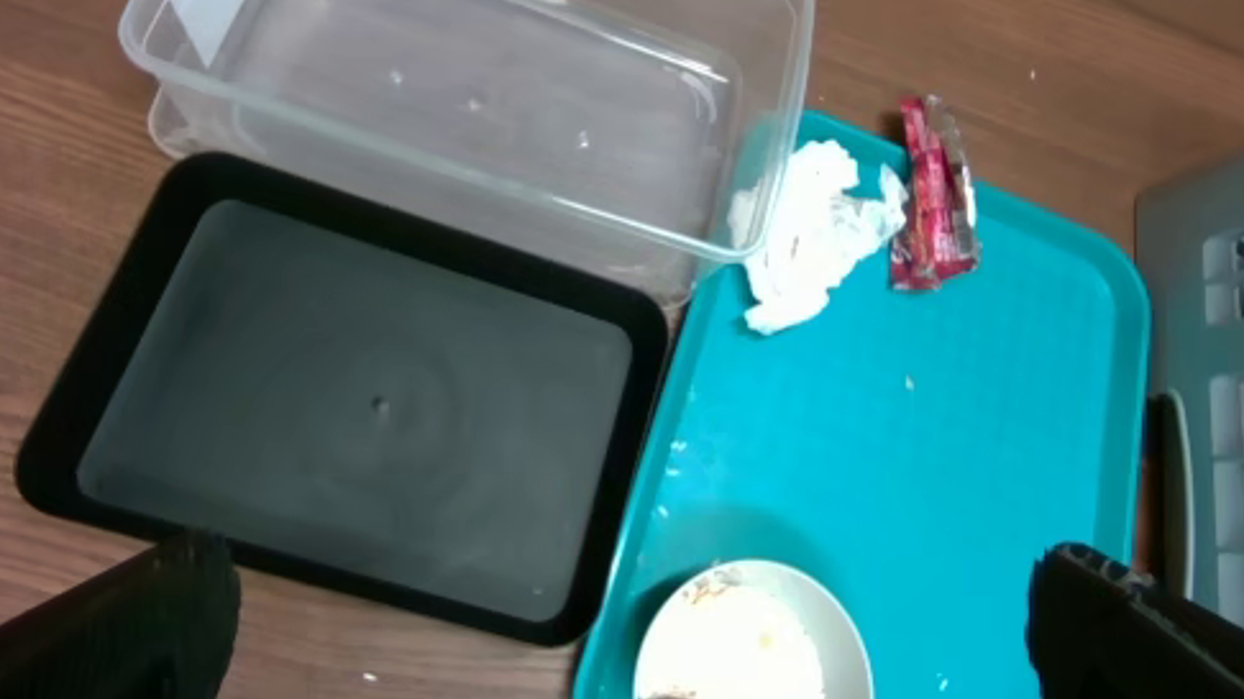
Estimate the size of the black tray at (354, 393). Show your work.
Actual size ~ 27.5 cm
Edges: (91, 321), (633, 467)
Size in the image = sqrt((633 - 91)**2 + (467 - 321)**2) = 561 px
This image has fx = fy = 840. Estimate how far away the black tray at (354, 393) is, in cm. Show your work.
Depth = focal length * actual size / size in the image = 840 * 27.5 / 561 = 41.2 cm
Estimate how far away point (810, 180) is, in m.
0.512
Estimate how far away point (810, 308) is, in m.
0.490
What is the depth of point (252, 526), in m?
0.402
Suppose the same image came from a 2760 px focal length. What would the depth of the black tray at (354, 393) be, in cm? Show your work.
Depth = focal length * actual size / size in the image = 2760 * 27.5 / 561 = 135.3 cm
